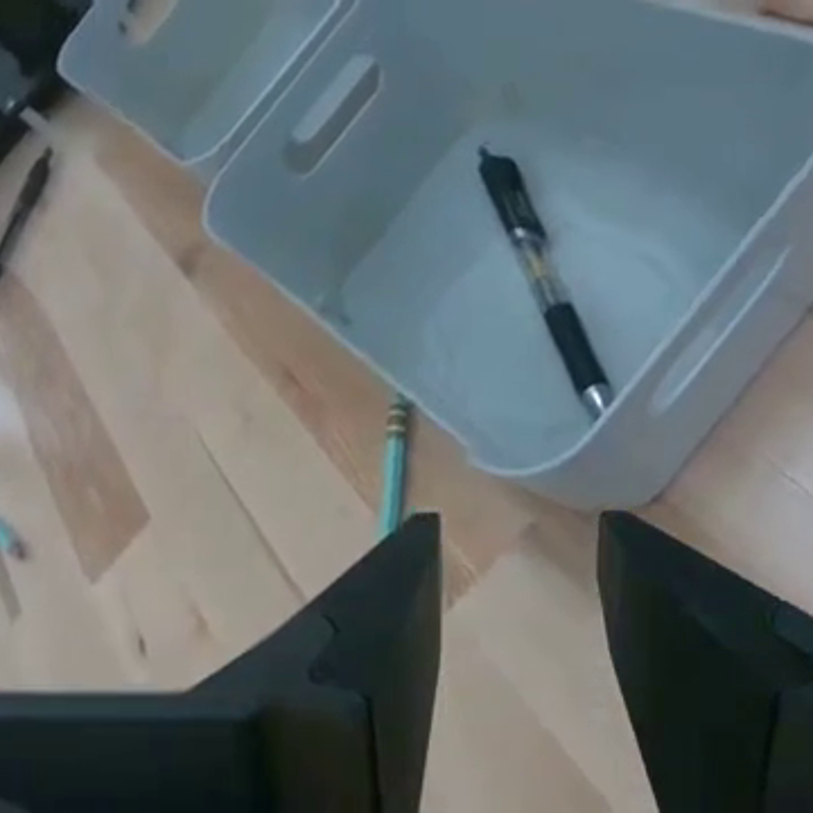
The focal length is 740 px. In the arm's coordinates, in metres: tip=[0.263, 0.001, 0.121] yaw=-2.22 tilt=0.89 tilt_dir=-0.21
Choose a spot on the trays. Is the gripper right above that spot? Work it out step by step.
Trays: at (719, 136)
Where the gripper would land: (691, 639)
Error right in the image ≈ 0.035 m
Error up in the image ≈ 0.154 m
Image right, in the arm's axes = (cos(yaw), sin(yaw)) = (cos(-2.22), sin(-2.22)) = (-0.605, -0.797)
Image up, in the arm's axes = (-sin(yaw), cos(yaw)) = (0.797, -0.605)
Move = error right × image right + error up × image up = 0.035 × (-0.605, -0.797) + 0.154 × (0.797, -0.605) = (0.102, -0.121) m
New position = tip + move = (0.263, 0.001) + (0.102, -0.121) = (0.365, -0.120) m
Distance to move = √(0.102² + (-0.121)²) = 0.158 m
Lined up (within 0.02 m)? 0.158 ≥ 0.02, so no
